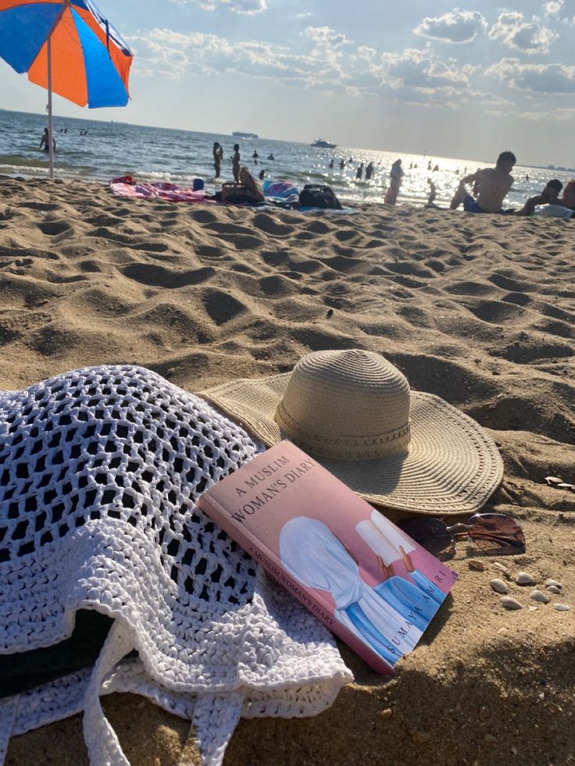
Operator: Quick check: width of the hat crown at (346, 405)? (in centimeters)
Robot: My estimate is 14.8 centimeters.
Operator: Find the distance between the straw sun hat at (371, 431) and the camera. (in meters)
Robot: Roughly 0.899 meters.
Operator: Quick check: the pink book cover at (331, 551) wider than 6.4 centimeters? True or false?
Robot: True.
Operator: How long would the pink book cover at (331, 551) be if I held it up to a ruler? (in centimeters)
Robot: Probably 22.8 centimeters.
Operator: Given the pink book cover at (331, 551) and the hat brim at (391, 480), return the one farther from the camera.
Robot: The hat brim is further.
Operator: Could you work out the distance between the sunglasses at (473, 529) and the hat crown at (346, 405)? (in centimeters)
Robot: About 19.7 centimeters.
